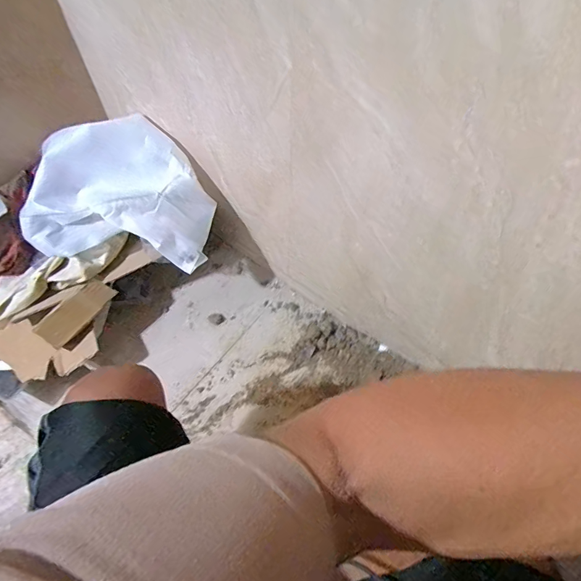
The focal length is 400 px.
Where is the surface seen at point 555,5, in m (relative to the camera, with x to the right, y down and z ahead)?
(0.211, -0.227, 0.320)

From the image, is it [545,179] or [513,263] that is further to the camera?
[513,263]

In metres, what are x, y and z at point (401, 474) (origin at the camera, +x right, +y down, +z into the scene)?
(0.050, 0.083, 0.181)

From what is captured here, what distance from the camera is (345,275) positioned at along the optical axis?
2.650 feet

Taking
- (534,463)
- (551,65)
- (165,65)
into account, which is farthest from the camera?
(165,65)

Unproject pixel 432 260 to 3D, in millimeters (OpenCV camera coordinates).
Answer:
(215, -45, 608)

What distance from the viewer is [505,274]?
0.533 m

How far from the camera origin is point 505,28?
0.354m

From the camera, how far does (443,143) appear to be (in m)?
0.462

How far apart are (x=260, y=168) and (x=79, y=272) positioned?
42.8 cm

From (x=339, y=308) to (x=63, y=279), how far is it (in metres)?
0.577

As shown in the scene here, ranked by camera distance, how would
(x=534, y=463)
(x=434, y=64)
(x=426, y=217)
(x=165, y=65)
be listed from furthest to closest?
(x=165, y=65) > (x=426, y=217) > (x=434, y=64) > (x=534, y=463)

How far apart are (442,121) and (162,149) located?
0.547 m

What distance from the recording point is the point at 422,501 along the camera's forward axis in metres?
0.180

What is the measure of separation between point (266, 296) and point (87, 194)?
0.424 meters

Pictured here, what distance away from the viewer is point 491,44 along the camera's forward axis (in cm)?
36.8

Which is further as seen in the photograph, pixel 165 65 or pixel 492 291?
pixel 165 65

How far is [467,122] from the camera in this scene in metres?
0.429

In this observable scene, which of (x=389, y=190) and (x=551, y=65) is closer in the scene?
(x=551, y=65)

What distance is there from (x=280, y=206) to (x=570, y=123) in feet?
1.726

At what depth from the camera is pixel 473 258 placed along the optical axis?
1.813 feet

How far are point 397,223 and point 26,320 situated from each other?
745 millimetres

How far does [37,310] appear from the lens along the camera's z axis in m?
0.811
